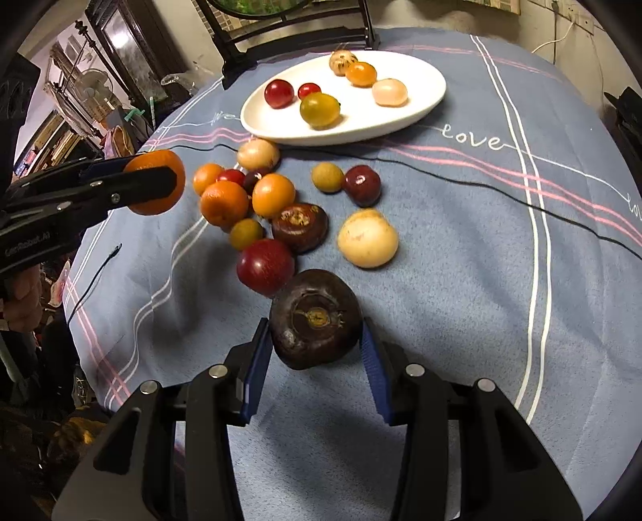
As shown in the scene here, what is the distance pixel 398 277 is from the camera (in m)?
0.15

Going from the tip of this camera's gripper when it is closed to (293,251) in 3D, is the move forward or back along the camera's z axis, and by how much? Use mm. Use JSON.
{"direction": "forward", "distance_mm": 49}

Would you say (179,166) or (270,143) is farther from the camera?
(270,143)

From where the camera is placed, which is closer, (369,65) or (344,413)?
(344,413)

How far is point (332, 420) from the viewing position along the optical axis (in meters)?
0.12

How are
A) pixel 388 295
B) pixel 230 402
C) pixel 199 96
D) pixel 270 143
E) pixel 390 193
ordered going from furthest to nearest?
1. pixel 199 96
2. pixel 270 143
3. pixel 390 193
4. pixel 388 295
5. pixel 230 402

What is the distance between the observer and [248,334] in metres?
0.17

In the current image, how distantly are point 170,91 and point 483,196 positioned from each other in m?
1.77

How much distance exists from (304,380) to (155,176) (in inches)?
5.80

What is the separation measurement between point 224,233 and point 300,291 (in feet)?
0.46

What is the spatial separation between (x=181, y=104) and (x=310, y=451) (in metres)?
1.79

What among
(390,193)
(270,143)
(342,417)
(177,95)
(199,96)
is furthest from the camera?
(177,95)

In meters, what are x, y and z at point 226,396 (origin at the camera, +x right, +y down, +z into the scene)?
(-0.030, 0.044, 0.068)

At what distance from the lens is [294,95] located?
0.30 metres

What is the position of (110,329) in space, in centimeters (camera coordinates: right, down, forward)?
(-24.5, 8.0, 20.6)

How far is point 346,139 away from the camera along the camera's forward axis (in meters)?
0.20

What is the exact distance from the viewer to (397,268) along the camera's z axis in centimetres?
15.7

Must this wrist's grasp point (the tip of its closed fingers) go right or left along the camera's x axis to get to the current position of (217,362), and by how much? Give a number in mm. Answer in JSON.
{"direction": "left", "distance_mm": 75}

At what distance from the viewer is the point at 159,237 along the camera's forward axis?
0.25 m

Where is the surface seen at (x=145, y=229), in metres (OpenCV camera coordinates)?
(-0.232, -0.044, 0.270)

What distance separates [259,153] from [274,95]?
4.76 inches

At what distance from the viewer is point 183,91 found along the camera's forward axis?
1.07 meters

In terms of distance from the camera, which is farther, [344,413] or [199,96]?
[199,96]

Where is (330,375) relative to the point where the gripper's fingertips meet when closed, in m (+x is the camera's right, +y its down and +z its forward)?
(0.006, 0.033, 0.009)

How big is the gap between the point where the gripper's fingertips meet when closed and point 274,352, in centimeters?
4.4

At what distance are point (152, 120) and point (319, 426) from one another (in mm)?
2075

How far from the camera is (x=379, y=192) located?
0.18 meters
